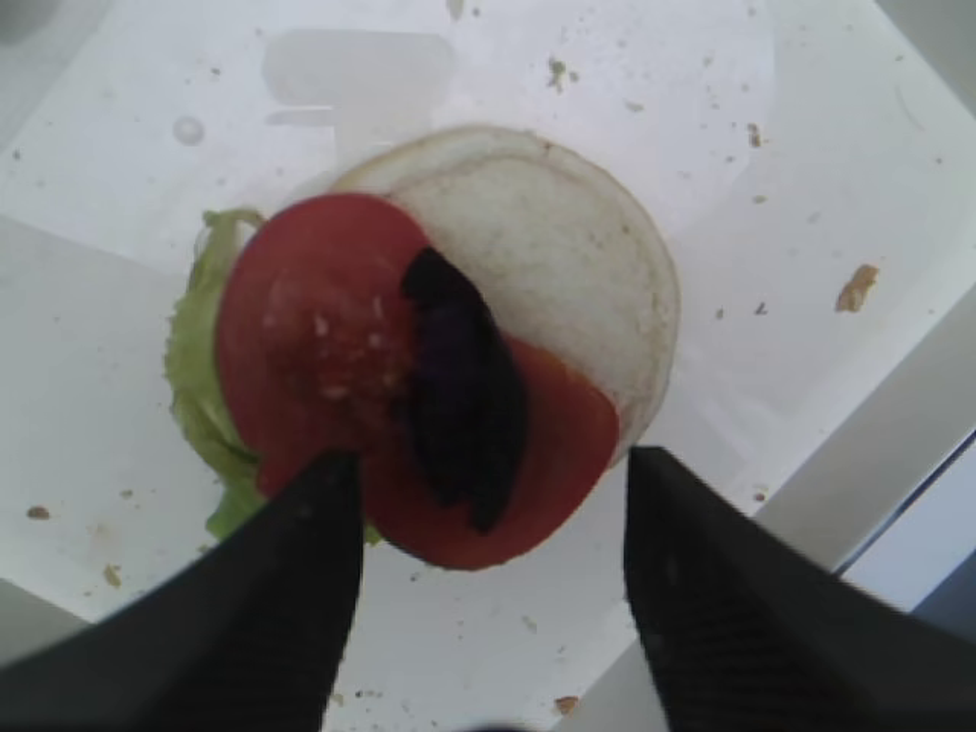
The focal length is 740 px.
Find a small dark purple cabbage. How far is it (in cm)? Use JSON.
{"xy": [465, 394], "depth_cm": 13.8}
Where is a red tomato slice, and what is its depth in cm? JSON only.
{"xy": [314, 349], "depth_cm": 14.3}
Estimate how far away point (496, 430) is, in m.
0.14
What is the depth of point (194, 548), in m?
0.19
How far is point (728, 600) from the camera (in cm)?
7.7
